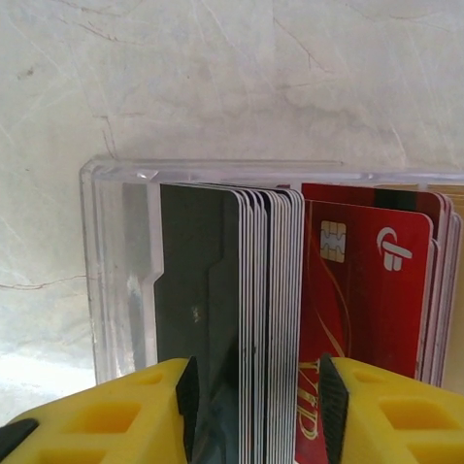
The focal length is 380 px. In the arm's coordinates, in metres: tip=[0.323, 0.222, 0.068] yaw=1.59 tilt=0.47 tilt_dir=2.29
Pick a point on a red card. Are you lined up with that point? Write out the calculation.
Red card: at (368, 254)
Going straight down, the gripper lands at: (258, 378)
Gap right in the picture ~ 0.027 m
Gap up in the picture ~ 0.029 m
Picture right, in the arm's axes = (cos(yaw), sin(yaw)) = (cos(1.59), sin(1.59)) = (-0.019, 1.000)
Picture up, in the arm's axes = (-sin(yaw), cos(yaw)) = (-1.000, -0.019)
Move = gap right * picture right + gap up * picture up = 0.027 * (-0.019, 1.000) + 0.029 * (-1.000, -0.019) = (-0.030, 0.026) m
Target = tip + move = (0.323, 0.222) + (-0.030, 0.026) = (0.293, 0.248) m
Length of the move = sqrt((-0.030)**2 + 0.026**2) = 0.040 m
Lined up (within 0.02 m)? 0.040 >= 0.02, so no
